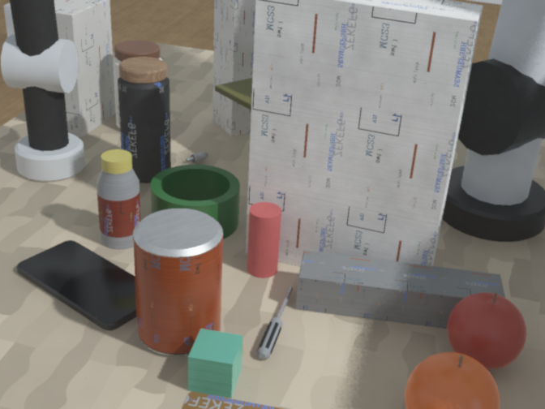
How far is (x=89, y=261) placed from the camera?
2.445ft

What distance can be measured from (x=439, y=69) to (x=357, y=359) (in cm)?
26.3

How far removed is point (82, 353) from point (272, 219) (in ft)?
0.702

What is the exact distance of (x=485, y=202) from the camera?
84.2cm

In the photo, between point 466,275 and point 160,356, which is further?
point 466,275

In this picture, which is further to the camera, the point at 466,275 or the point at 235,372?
the point at 466,275

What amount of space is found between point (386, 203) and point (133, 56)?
0.445 meters

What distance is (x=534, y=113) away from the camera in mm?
761

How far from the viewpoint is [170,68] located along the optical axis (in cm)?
128.0

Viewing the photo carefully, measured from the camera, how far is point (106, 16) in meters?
1.014

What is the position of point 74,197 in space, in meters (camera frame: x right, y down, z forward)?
(-0.232, -0.008, 0.872)

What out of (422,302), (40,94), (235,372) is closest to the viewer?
(235,372)

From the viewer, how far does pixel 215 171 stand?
33.26 inches

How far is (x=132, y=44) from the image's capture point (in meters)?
1.007

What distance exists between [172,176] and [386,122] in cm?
28.2

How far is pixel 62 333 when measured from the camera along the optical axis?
661 mm

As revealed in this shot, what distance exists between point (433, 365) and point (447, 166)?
19.7 cm

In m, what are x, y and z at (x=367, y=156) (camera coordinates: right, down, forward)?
(0.089, -0.045, 0.687)

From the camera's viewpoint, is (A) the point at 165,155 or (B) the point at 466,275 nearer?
(B) the point at 466,275

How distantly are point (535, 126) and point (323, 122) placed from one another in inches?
9.78

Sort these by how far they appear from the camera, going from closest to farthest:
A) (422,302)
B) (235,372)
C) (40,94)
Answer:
(235,372)
(422,302)
(40,94)

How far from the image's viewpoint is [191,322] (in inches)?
24.48

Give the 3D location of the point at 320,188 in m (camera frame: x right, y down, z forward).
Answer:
(0.047, -0.016, 0.719)
